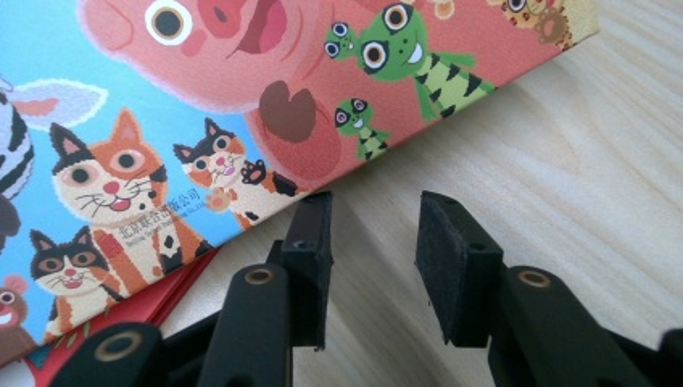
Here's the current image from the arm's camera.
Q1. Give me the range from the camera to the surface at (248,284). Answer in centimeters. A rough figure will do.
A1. 6 cm

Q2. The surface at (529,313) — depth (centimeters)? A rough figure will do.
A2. 5 cm

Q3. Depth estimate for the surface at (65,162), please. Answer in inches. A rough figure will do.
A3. 3 in

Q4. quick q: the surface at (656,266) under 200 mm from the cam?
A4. yes

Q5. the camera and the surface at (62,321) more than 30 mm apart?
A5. yes

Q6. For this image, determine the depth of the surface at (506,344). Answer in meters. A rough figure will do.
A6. 0.06 m

